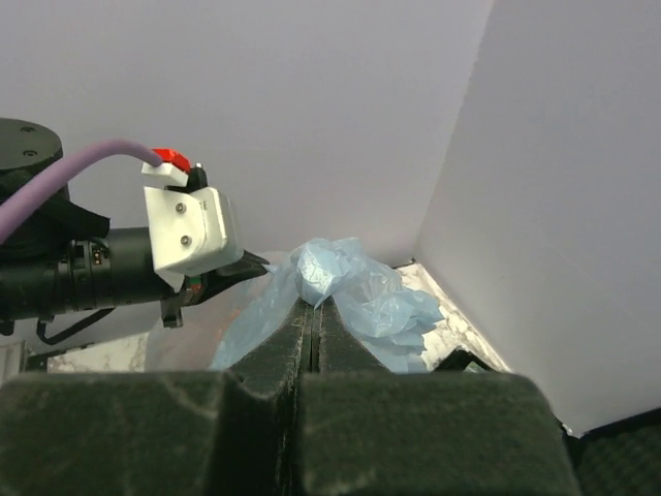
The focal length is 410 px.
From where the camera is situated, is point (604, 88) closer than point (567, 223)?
Yes

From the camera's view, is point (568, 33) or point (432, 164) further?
point (432, 164)

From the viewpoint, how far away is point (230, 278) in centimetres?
34.4

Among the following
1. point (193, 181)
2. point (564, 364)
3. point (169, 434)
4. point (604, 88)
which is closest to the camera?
point (169, 434)

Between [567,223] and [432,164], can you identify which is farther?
[432,164]

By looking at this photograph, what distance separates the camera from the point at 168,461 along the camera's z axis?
3.0 centimetres

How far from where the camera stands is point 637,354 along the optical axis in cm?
51.7

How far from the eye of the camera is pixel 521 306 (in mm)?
675

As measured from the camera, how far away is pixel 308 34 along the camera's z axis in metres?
0.502

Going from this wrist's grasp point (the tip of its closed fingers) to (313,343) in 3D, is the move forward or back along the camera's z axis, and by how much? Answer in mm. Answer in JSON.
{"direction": "back", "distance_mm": 49}

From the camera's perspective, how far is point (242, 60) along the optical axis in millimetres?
488

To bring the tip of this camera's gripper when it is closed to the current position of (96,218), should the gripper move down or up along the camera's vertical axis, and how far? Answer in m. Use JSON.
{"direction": "up", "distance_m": 0.040}

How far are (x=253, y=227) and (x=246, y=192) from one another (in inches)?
2.86

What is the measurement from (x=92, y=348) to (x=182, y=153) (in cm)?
35.7

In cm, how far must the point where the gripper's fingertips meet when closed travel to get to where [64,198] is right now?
18.0

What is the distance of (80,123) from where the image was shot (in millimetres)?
456

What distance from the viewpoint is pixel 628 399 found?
0.538m

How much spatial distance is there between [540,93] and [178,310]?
548mm

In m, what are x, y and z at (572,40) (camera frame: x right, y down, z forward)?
(0.302, -0.264, 0.505)

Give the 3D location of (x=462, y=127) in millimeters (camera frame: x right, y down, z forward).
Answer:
(225, -214, 705)

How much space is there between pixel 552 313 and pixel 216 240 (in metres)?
0.576

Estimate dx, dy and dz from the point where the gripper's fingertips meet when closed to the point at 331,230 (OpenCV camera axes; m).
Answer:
(0.002, -0.056, 0.609)

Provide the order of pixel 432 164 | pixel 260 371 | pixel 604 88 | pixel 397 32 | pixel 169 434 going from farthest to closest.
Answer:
pixel 432 164 → pixel 397 32 → pixel 604 88 → pixel 260 371 → pixel 169 434

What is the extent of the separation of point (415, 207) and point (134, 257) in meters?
0.630

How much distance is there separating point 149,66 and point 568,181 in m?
0.552

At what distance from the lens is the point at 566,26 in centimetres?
50.8

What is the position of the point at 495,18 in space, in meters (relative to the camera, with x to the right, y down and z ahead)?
(0.240, -0.344, 0.595)
